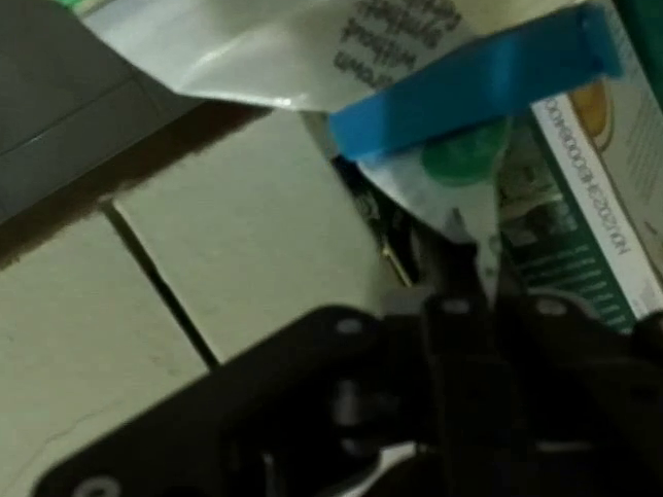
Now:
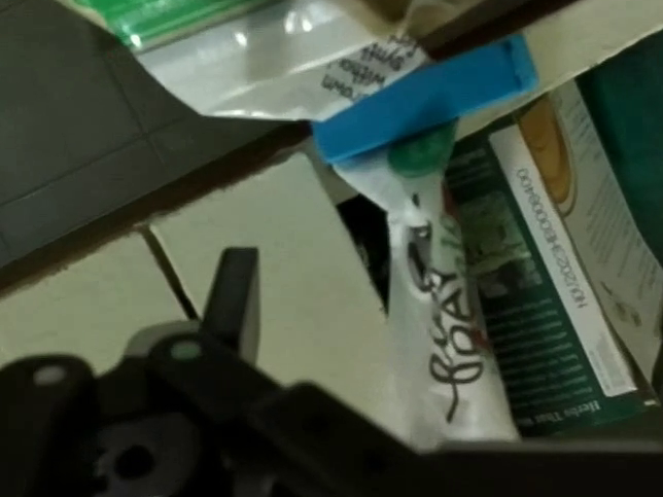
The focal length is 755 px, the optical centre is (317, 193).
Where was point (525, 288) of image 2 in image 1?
[558, 235]
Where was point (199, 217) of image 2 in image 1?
[170, 188]
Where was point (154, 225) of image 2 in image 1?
[119, 201]
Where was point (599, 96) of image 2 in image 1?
[631, 1]
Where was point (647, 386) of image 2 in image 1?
out of view
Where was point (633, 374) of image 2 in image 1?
out of view
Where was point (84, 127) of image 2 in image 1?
[68, 72]
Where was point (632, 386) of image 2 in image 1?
out of view
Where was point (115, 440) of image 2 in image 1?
on the gripper
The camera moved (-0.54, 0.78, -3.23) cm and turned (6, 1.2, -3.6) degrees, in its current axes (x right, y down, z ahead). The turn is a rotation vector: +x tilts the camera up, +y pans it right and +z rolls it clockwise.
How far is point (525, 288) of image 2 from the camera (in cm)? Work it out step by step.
Same point in image 1: (558, 235)
Lens distortion: small
Without the rotation = (558, 235) rotated by (-6, -1.2, 3.6) degrees = (538, 329)
Disparity in y = 329 - 288 = 41 px
Pixels from centre = 329 - 193 = 136 px
Depth = (focal length * move down - pixels from centre * move ahead) / disparity = (755 * 0.78 - 136 * (-3.23)) / 41 = (588.9 - (-439.28)) / 41 = 1028.18 / 41 = 25.1 cm
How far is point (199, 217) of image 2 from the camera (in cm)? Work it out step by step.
Same point in image 1: (170, 188)
Lens distortion: small
Without the rotation = (170, 188) rotated by (-6, -1.2, 3.6) degrees = (151, 258)
Disparity in x = 151 - 199 = -48 px
Pixels from centre = 151 - 317 = -166 px
Depth = (focal length * move right - pixels from centre * move ahead) / disparity = (755 * (-0.54) - (-166) * (-3.23)) / (-48) = (-407.7 - 536.18) / (-48) = -943.88 / (-48) = 19.7 cm
